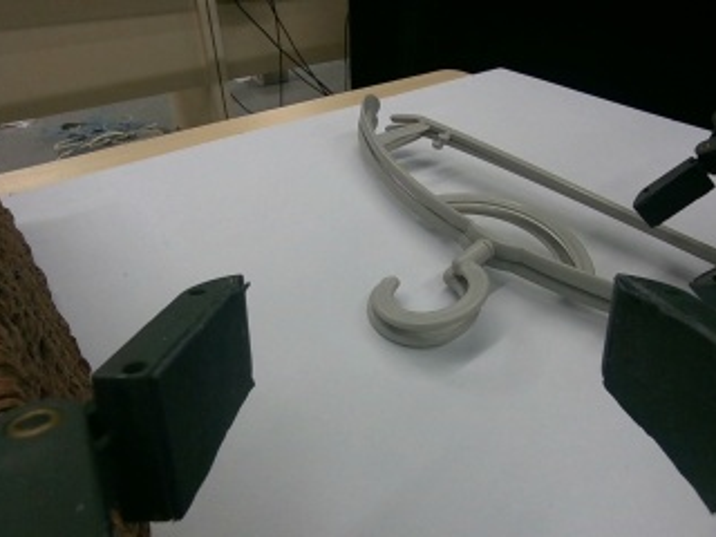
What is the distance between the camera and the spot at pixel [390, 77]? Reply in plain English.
Its depth is about 154.4 cm.
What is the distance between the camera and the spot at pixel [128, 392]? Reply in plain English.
Its depth is about 6.7 cm.
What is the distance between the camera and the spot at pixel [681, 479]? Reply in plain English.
Its depth is about 19.8 cm.
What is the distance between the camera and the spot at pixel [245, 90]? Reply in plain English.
Its depth is about 210.3 cm.
